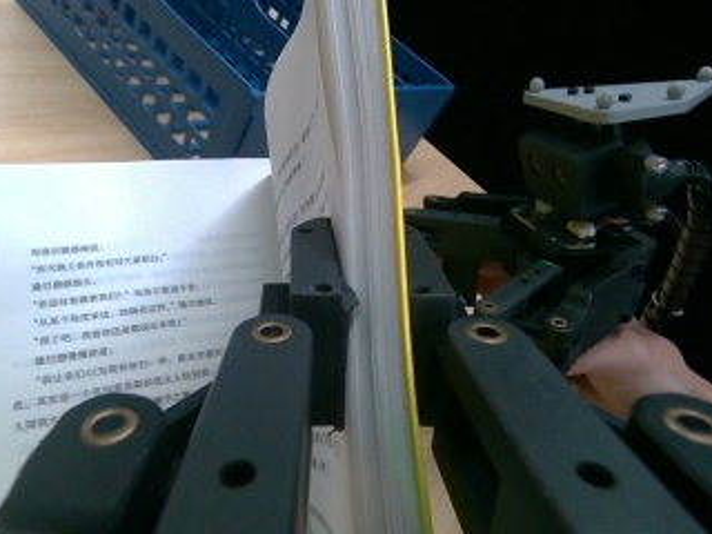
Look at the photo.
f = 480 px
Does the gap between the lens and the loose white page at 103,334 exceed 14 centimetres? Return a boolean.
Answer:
True
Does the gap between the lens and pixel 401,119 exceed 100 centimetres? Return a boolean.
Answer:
False
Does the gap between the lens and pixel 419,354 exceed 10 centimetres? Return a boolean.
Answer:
False
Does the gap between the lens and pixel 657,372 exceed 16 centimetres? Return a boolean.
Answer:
True
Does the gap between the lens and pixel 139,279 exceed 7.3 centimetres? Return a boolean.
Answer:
True
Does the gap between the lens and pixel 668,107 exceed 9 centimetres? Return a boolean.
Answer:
True
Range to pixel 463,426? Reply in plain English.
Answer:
The image puts pixel 463,426 at a depth of 7.6 centimetres.
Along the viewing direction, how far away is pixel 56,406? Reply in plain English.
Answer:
From the lens, pixel 56,406 is about 16.5 centimetres away.
